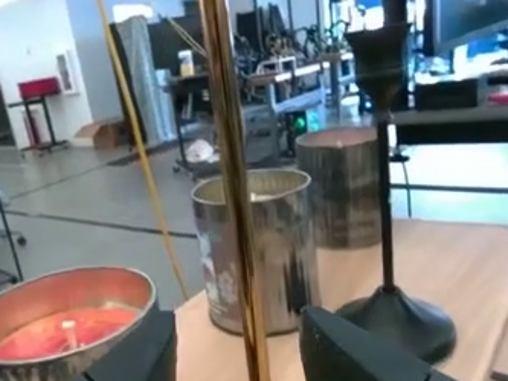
How long is a straight line from the fingertips to the gold stem at (220, 52)? -> 0.060 meters
how far ahead along the gripper direction is the black candle stick holder at (400, 317) -> 0.144 meters
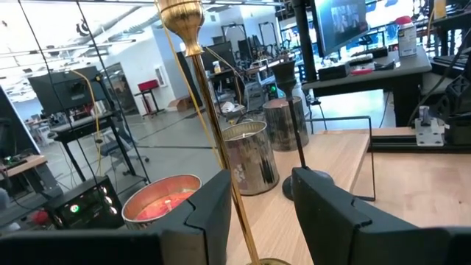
How long is a straight line from the fingertips to the black holder at (283, 69)? -> 0.192 meters
how far ahead along the gripper direction is the gold stem at (202, 79) -> 0.051 meters
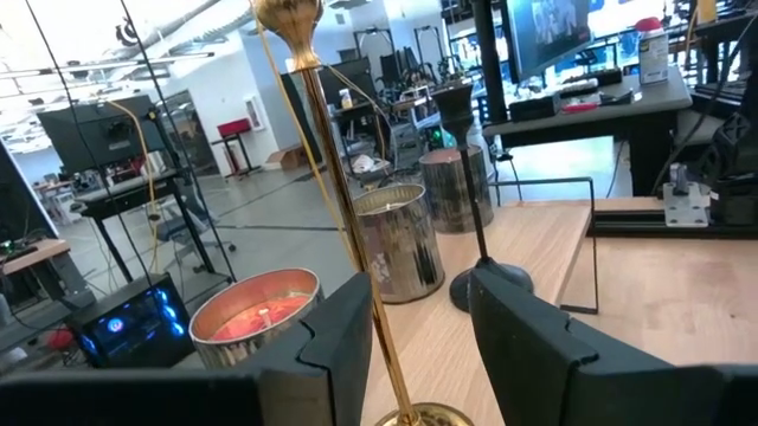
How long is a straight line from the fingertips to the black holder at (454, 96)? -> 0.194 meters
how far ahead along the gripper direction is the gold stem at (383, 326) -> 0.045 meters
